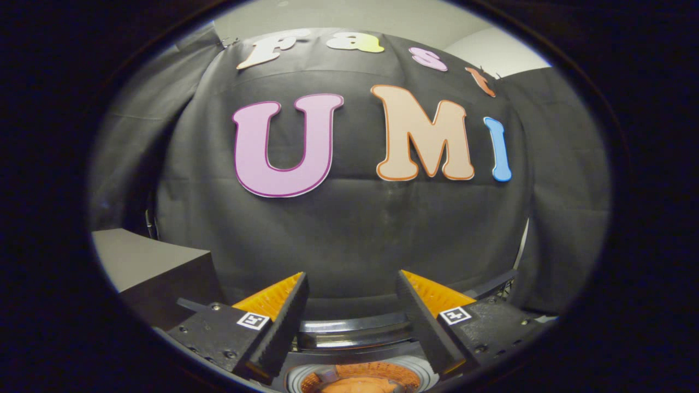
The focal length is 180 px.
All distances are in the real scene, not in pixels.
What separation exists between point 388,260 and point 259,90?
476mm

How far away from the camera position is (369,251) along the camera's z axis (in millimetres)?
315

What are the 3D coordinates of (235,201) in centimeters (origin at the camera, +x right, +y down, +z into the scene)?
(-21.8, -0.5, 27.8)

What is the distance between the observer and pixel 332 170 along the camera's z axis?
291 mm

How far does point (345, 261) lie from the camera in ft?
1.023

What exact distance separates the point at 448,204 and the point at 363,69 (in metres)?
0.373

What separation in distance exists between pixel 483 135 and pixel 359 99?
1.064 feet

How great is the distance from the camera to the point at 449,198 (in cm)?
32.5

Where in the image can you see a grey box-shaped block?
(147, 262)

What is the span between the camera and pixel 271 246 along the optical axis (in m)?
0.292

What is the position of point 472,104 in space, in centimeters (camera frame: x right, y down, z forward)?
(31.3, -30.0, 32.0)

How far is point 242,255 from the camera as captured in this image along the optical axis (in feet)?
0.943

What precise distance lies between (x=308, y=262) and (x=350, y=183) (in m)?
0.180

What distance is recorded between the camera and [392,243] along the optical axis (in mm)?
319

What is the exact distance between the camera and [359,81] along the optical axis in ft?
0.909
